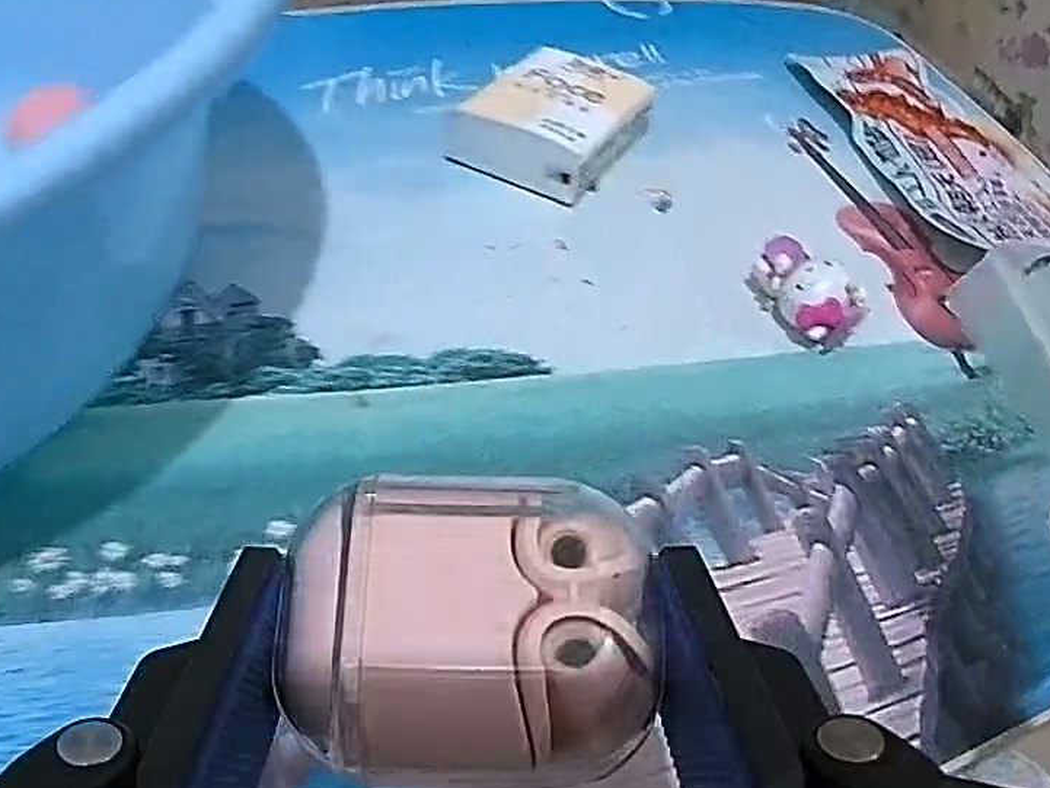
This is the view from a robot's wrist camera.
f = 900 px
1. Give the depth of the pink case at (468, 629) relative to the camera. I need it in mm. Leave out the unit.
97
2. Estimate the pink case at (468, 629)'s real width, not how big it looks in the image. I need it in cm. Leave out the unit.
4.3
